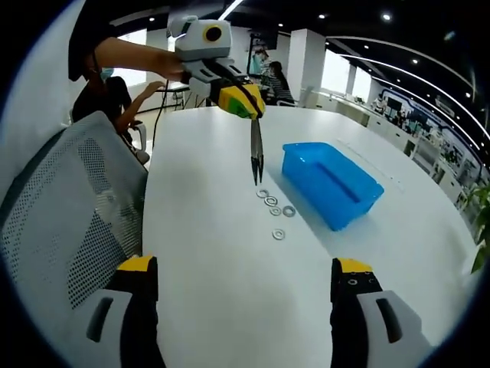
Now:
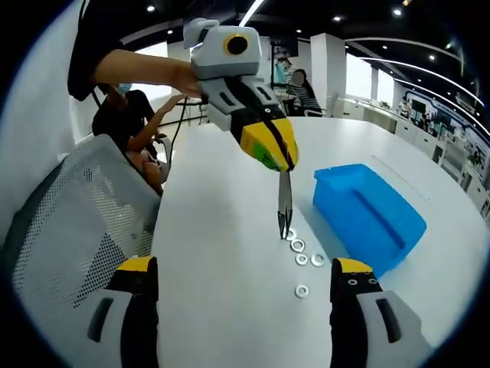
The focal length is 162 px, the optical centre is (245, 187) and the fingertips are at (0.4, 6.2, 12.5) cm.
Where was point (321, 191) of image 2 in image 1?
[288, 161]
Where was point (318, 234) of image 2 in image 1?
[288, 195]
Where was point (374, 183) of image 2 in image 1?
[336, 158]
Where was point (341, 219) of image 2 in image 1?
[306, 181]
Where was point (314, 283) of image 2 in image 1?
[287, 228]
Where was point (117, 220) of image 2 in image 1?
[109, 194]
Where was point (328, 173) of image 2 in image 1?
[295, 147]
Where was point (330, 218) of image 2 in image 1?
[297, 183]
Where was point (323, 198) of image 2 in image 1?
[291, 167]
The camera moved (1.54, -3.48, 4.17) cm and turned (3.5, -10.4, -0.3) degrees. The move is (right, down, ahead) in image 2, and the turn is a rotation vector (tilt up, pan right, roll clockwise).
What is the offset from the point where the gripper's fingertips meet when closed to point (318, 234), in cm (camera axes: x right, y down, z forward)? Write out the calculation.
Match in image 1: (288, 195)
Lens distortion: too large to triangulate
Depth ≈ 19.0 cm
Right of the camera ≈ 9.4 cm
Down from the camera ≈ 6.2 cm
Offset = (right, down, depth) − fingertips = (9.4, 6.2, 19.0) − (0.4, 6.2, 12.5) = (9.0, 0.0, 6.5) cm
Between the fingers? no
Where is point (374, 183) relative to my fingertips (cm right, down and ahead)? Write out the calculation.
Match in image 1: (336, 158)
Lens distortion: too large to triangulate
Depth ≈ 21.0 cm
Right of the camera ≈ 21.8 cm
Down from the camera ≈ -0.6 cm
Offset = (right, down, depth) − fingertips = (21.8, -0.6, 21.0) − (0.4, 6.2, 12.5) = (21.4, -6.8, 8.5) cm
Between the fingers? no
